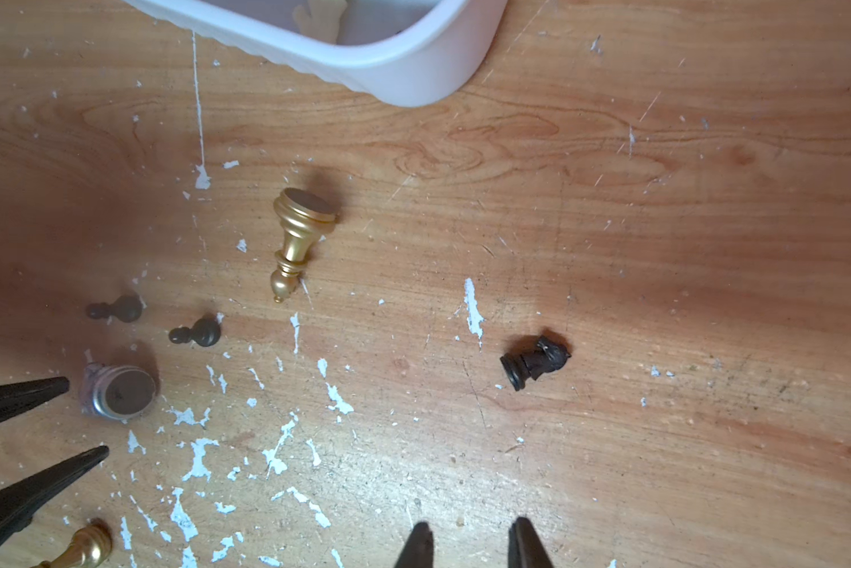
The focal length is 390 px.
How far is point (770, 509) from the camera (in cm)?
17.6
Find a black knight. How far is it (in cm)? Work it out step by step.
Location: (535, 361)
Edges: (506, 375), (564, 346)
Span in the image = sqrt((564 - 506)**2 + (375 - 346)**2) = 65 px
Real span ~ 3.1 cm
Distance = focal length * real span / span in the image = 390 * 3.1 / 65 = 18.6 cm
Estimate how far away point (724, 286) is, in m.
0.174
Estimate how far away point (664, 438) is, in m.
0.183
